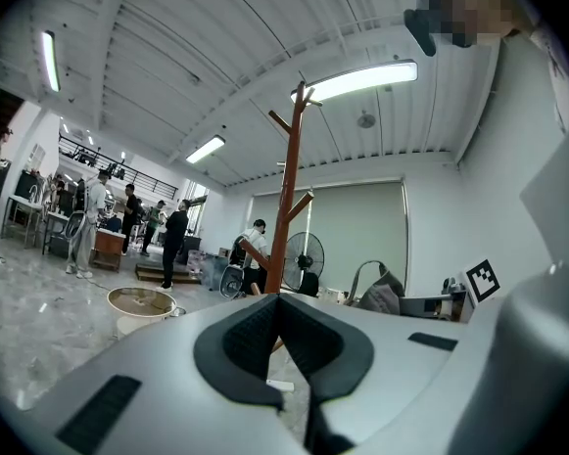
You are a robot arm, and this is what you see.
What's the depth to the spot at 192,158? Its depth is about 228.6 cm.
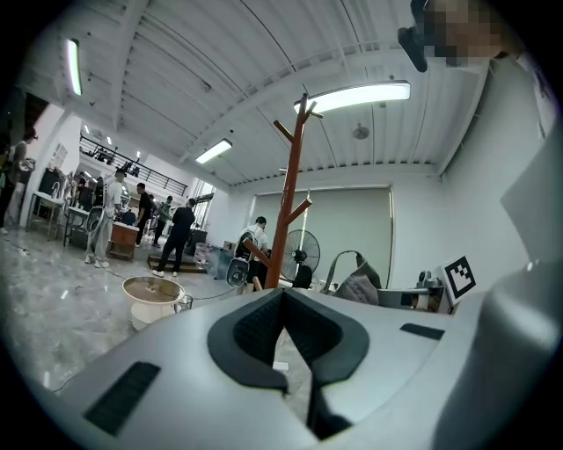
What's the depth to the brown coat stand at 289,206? Its depth is about 35.7 cm.
